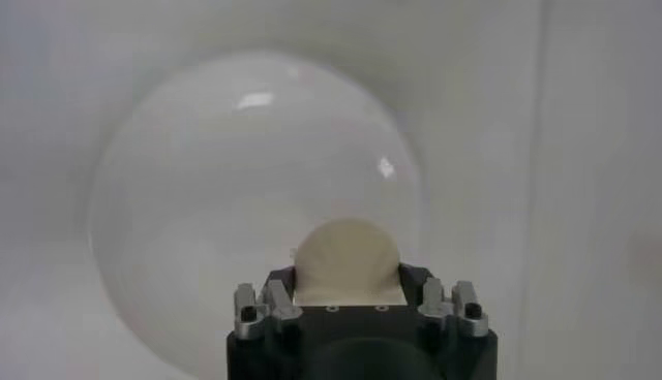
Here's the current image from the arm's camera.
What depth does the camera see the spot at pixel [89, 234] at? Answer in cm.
Approximately 29.6cm.
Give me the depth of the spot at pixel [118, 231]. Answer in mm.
Approximately 305mm.
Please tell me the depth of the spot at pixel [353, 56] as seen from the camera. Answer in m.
Approximately 0.391m.
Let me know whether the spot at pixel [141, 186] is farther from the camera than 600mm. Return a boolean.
False
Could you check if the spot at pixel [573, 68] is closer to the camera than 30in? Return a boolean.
True
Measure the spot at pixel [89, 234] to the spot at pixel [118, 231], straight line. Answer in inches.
Approximately 0.9in.
